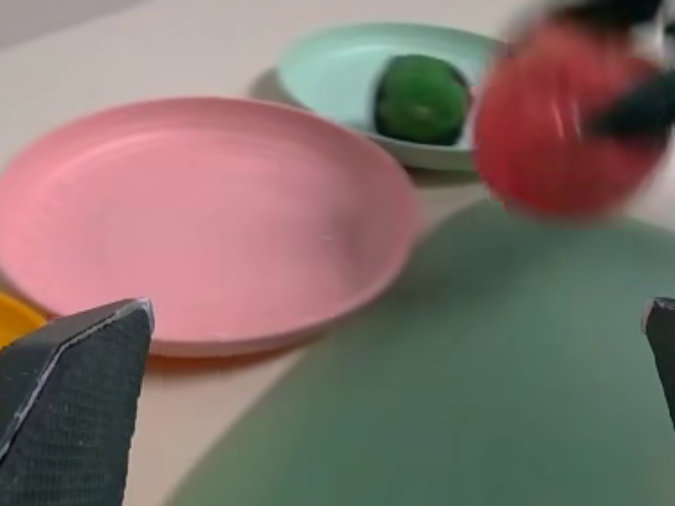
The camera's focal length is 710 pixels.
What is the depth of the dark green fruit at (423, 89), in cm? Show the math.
Actual span ≈ 4.7 cm
Opposite edges: (415, 143), (429, 56)
Span in pixels = √((429 - 415)² + (143 - 56)²) = 88 px
Depth = focal length · actual span / span in pixels = 710 · 4.7 / 88 = 37.9 cm
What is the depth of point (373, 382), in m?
0.269
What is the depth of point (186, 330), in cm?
28.2
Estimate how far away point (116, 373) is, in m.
0.088
